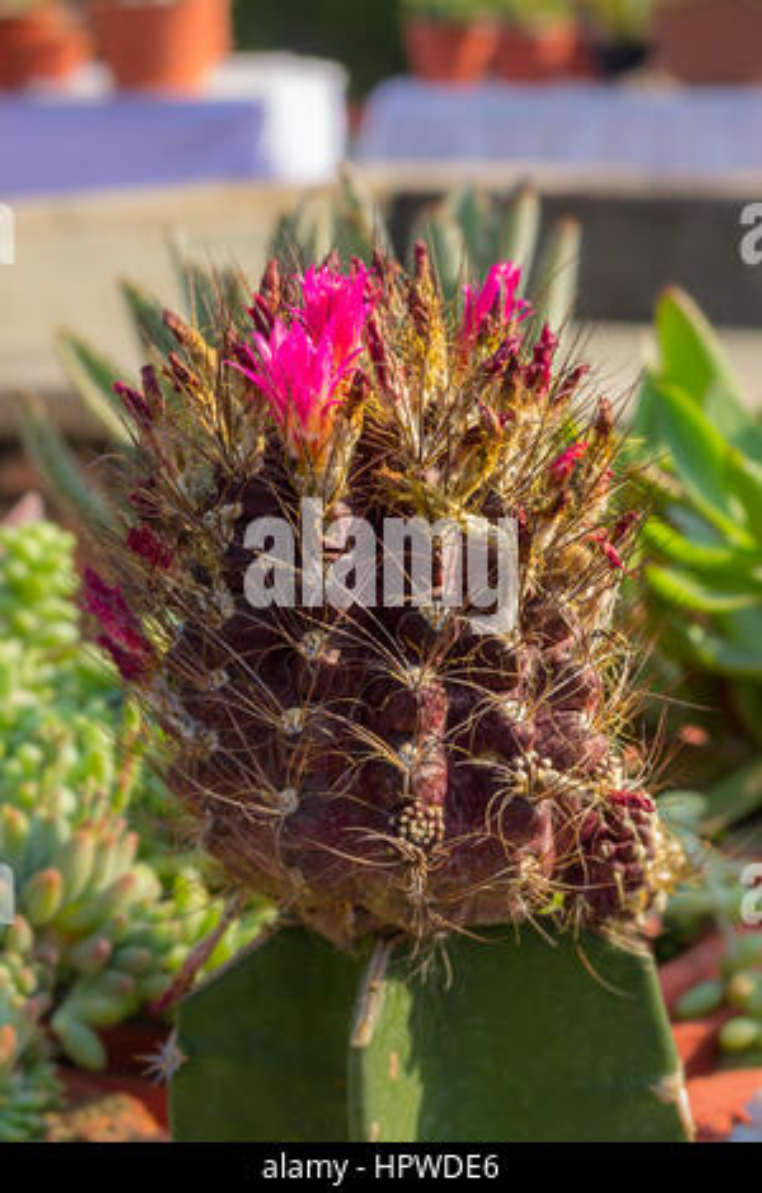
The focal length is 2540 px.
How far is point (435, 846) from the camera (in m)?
0.232
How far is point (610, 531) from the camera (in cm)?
24.4
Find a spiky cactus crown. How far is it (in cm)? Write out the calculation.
Position in the image: (377, 686)
Edge pixels: (275, 265), (478, 920)
Size in pixels = sqrt((478 - 275)**2 + (920 - 265)**2) = 686 px
Physical size ~ 6.4 cm
Depth = focal length * physical size / size in pixels = 2540 * 6.4 / 686 = 23.7 cm
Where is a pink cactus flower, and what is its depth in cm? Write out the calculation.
Position in the image: (311, 356)
Edge pixels: (293, 453), (339, 272)
Size in pixels = sqrt((339 - 293)**2 + (453 - 272)**2) = 187 px
Physical size ~ 1.7 cm
Depth = focal length * physical size / size in pixels = 2540 * 1.7 / 187 = 23.1 cm
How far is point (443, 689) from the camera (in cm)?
23.4
